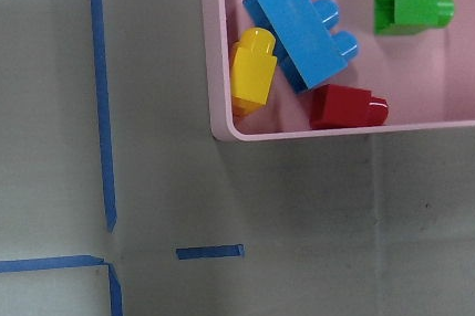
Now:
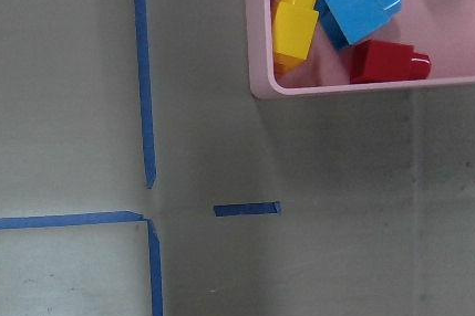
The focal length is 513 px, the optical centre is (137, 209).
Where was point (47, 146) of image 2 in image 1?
[3, 189]
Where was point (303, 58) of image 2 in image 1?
[262, 102]
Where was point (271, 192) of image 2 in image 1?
[234, 235]
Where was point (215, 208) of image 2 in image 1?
[177, 251]
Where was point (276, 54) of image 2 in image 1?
[235, 99]
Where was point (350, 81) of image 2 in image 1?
[310, 125]
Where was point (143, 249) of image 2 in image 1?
[104, 294]
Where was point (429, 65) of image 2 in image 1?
[386, 109]
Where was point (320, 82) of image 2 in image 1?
[280, 126]
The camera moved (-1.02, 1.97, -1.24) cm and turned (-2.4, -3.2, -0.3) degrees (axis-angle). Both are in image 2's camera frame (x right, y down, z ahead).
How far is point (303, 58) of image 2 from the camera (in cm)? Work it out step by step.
Same point in image 1: (262, 102)
Lens distortion: small
Without the rotation = (262, 102) rotated by (2.4, 3.2, 0.3) degrees = (295, 78)
Shift in y = 78 - 58 = 20 px
Pixels from centre = 78 - 209 = -131 px
Depth = (focal length · move down - pixels from centre · move ahead) / shift = (513 · 1.97 - (-131) · (-1.24)) / 20 = (1010.61 - 162.44) / 20 = 848.17 / 20 = 42.4 cm
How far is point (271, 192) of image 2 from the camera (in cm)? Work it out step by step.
Same point in image 1: (234, 235)
Lens distortion: small
Without the rotation = (234, 235) rotated by (2.4, 3.2, 0.3) degrees = (264, 214)
Shift in y = 214 - 192 = 22 px
Pixels from centre = 214 - 209 = 5 px
Depth = (focal length · move down - pixels from centre · move ahead) / shift = (513 · 1.97 - 5 · (-1.24)) / 22 = (1010.61 - (-6.2)) / 22 = 1016.81 / 22 = 46.2 cm
